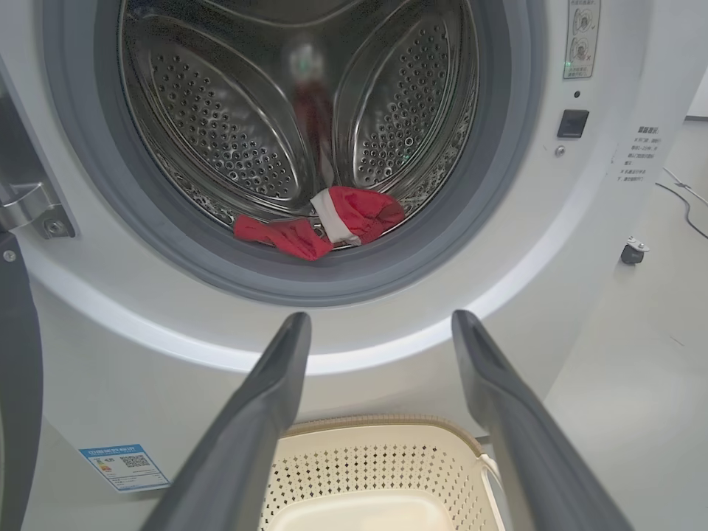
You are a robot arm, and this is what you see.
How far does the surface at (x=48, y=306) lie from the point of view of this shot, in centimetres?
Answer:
Its depth is about 26.9 centimetres.
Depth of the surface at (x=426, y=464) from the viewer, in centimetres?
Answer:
Approximately 40.6 centimetres.
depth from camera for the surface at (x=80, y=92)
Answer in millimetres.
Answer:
Roughly 211 millimetres from the viewpoint.
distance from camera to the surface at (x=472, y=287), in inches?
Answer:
Looks like 13.2 inches.
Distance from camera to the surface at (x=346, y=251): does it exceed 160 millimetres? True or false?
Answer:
True.
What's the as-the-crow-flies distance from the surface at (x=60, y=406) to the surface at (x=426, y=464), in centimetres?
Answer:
Close to 36.6 centimetres.
